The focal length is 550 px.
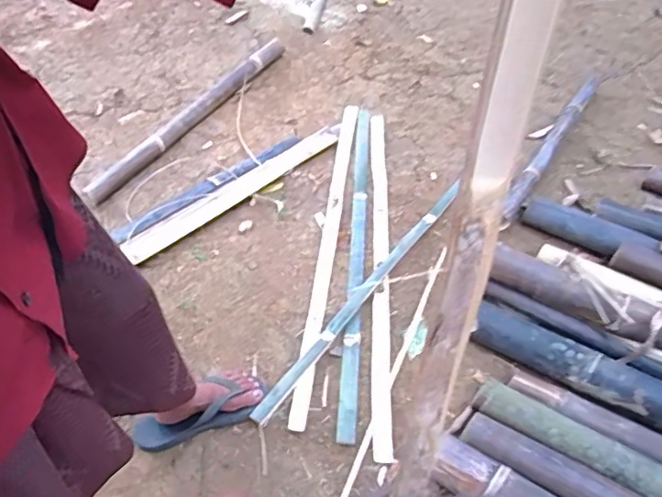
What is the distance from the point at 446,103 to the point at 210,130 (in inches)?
29.00

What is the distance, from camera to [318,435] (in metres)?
1.056

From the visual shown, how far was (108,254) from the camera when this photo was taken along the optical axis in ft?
2.094

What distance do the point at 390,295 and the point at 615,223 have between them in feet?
1.914

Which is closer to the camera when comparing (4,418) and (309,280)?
(4,418)

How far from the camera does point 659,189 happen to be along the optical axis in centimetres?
155.6

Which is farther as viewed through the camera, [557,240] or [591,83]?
[591,83]

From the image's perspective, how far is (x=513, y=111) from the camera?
0.328m

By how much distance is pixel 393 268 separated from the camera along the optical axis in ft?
4.468

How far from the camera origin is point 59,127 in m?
0.549

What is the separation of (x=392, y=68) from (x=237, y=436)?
1.369 meters

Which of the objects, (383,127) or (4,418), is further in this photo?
(383,127)

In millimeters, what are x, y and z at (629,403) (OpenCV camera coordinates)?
(555, 290, 1039)

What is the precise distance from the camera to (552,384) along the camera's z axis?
3.565ft

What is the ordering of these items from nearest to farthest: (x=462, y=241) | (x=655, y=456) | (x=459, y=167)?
(x=462, y=241) → (x=655, y=456) → (x=459, y=167)

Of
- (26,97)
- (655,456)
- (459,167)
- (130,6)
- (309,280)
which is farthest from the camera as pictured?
(130,6)

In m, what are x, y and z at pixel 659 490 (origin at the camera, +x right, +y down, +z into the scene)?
(0.550, 0.406, 0.922)

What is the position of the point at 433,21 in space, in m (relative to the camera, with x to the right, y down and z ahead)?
(0.362, -0.807, 2.092)

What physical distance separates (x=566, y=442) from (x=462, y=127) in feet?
3.279

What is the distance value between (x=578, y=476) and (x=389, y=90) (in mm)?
1293

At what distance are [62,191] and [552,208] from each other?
1.157m

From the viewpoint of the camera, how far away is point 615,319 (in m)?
1.089

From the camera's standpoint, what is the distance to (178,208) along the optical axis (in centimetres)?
143.1
